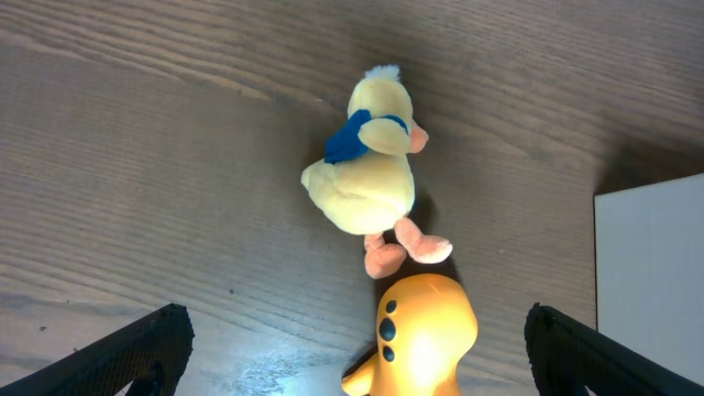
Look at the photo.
Who's farther from the camera here, point (392, 113) or point (176, 52)? Reply in plain English.
Point (176, 52) is further away.
Need to know the nearer one: point (628, 216) or point (561, 351). Reply in plain English.
I'd say point (561, 351).
What's the range from the camera to point (416, 191)? Round it. Reply in plain English.
Around 29cm.
Tell me how far into the scene point (178, 238) sits, measured from the camera. Round it. Reply in plain English.
28cm or so.
Point (525, 185) is how far from the camera? Round it. Reply in plain English.
30cm, roughly.
